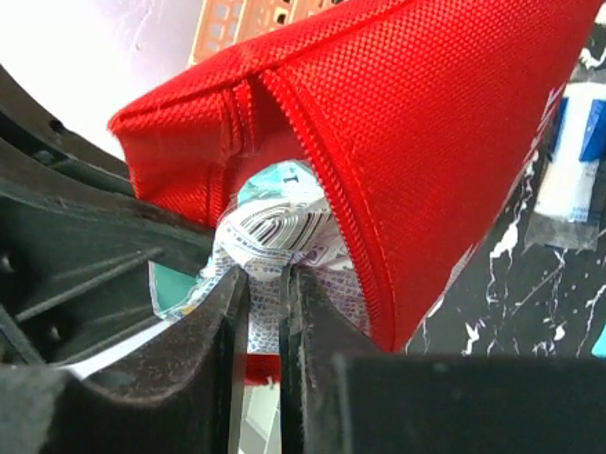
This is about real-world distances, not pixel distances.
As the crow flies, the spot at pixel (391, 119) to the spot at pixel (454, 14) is 1 in.
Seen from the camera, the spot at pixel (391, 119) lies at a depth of 5 in.
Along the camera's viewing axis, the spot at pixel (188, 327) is 4 in out.
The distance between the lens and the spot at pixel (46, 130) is 7 in.
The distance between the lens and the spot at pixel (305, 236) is 5 in.
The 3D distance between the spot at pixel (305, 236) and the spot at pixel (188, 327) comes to 2 in.
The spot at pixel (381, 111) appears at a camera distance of 5 in.
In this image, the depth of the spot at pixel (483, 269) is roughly 15 in.
